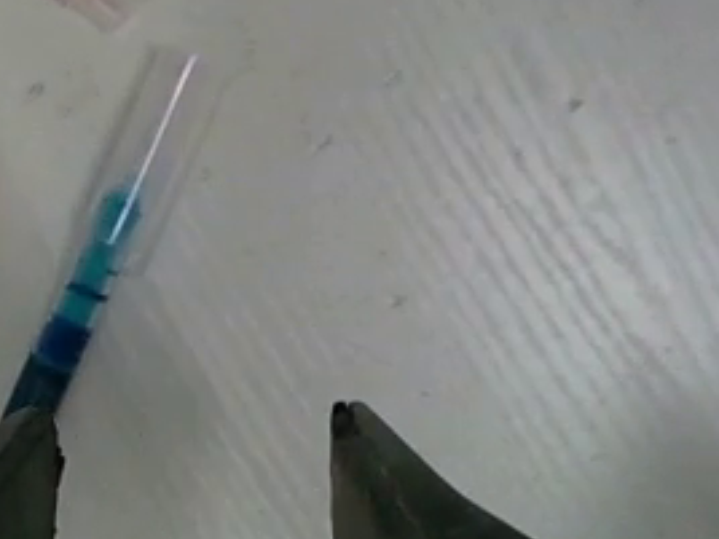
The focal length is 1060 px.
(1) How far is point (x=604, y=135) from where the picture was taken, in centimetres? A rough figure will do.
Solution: 22 centimetres
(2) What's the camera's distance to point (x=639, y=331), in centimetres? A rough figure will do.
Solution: 22 centimetres
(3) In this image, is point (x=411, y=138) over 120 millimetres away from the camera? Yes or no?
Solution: yes
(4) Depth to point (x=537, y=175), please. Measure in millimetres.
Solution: 215 millimetres
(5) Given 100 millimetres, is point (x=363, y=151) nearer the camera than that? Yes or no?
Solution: no
